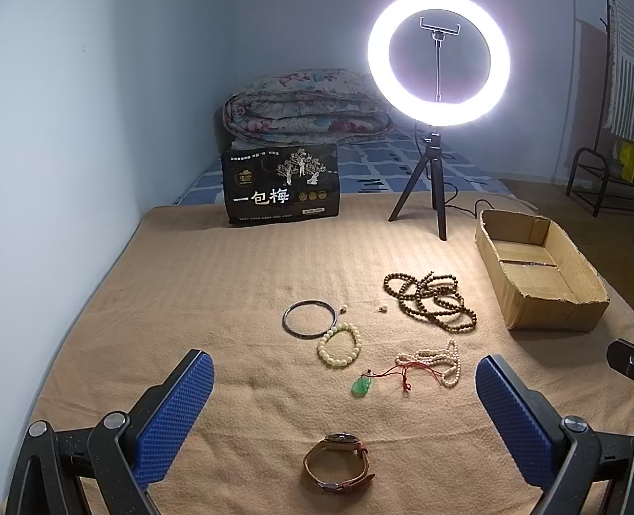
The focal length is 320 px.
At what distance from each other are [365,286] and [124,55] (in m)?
0.72

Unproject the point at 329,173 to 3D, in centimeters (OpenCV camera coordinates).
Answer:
(2.3, -17.0, 62.8)

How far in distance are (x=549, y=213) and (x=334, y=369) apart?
67.48 inches

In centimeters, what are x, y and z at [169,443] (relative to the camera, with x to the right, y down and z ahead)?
(-4.4, 5.3, 7.3)

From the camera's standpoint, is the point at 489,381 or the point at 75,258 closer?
the point at 489,381

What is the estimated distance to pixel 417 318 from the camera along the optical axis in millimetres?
399

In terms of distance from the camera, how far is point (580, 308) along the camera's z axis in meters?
0.30

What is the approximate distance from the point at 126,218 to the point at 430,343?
0.65 meters

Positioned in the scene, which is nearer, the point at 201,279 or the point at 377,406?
the point at 377,406

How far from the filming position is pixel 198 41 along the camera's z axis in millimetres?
906

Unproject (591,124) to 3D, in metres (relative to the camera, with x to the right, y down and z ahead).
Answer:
(2.000, -1.022, 1.509)

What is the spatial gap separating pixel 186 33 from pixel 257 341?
101.8cm

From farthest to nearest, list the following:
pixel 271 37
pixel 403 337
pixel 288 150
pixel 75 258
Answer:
pixel 271 37, pixel 288 150, pixel 75 258, pixel 403 337

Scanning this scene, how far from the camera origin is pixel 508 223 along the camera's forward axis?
52.4cm

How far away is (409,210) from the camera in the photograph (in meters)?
0.68

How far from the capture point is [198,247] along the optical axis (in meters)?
0.58

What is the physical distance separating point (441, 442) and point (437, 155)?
49.1 centimetres

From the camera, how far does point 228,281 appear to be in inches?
19.23

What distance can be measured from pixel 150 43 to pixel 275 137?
69.2 centimetres

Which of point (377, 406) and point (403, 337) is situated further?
point (403, 337)

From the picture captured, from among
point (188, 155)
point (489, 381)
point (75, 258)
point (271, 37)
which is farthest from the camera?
point (271, 37)

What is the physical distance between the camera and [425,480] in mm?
221

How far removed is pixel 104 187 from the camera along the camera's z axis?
1.705 ft
